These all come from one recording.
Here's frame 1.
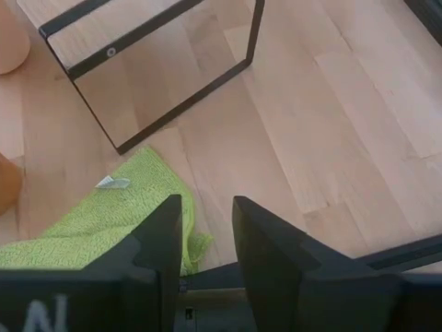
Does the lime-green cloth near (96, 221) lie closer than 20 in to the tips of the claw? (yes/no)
yes
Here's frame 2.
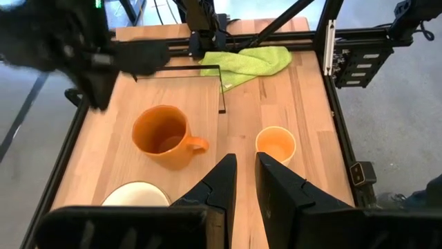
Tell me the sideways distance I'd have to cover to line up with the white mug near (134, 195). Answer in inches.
left: 5 in
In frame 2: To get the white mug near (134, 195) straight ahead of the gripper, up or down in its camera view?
down
